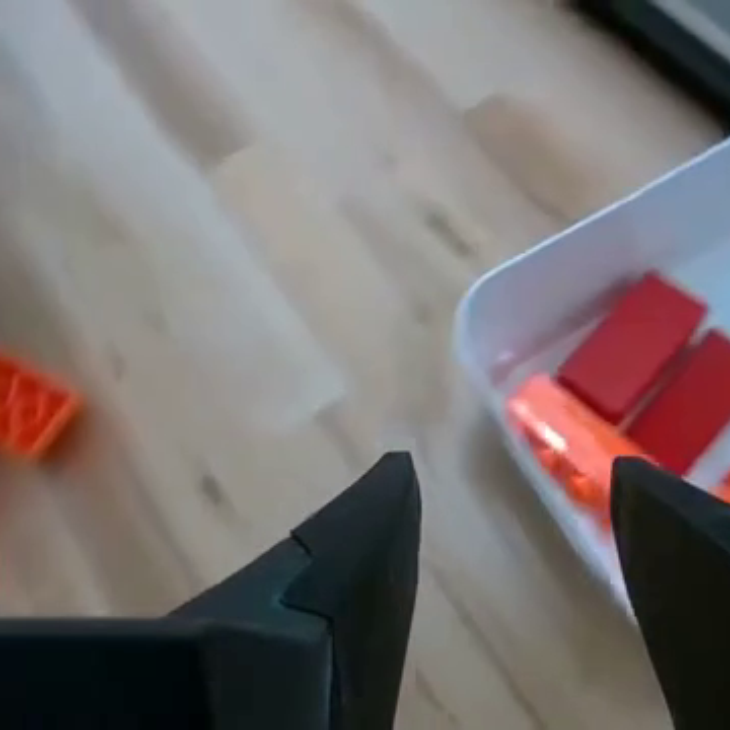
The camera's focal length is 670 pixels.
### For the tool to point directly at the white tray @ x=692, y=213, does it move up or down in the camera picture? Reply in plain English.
It's up.

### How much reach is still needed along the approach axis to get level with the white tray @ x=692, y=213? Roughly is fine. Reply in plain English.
Still 17 cm.

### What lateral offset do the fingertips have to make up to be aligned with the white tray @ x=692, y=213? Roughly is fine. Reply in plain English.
From here, 8 cm to the right.

